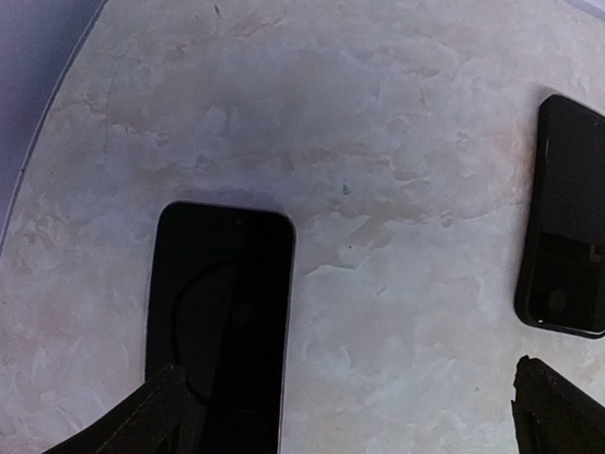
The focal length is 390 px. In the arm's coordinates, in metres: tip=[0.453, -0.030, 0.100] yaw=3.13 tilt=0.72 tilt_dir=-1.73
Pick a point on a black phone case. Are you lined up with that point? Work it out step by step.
Black phone case: pixel (558, 103)
Where the gripper would land if lowered straight down: (326, 345)
Offset right in the image ≈ 0.150 m
Offset up in the image ≈ 0.139 m
Image right, in the arm's axes = (cos(yaw), sin(yaw)) = (cos(3.13), sin(3.13)) = (-1.000, 0.012)
Image up, in the arm's axes = (-sin(yaw), cos(yaw)) = (-0.012, -1.000)
Move = offset right × image right + offset up × image up = 0.150 × (-1.000, 0.012) + 0.139 × (-0.012, -1.000) = (-0.152, -0.137) m
New position = tip + move = (0.453, -0.030) + (-0.152, -0.137) = (0.301, -0.167) m
Distance to move = √((-0.152)² + (-0.137)²) = 0.205 m
Lined up (within 0.02 m)? 0.205 ≥ 0.02, so no
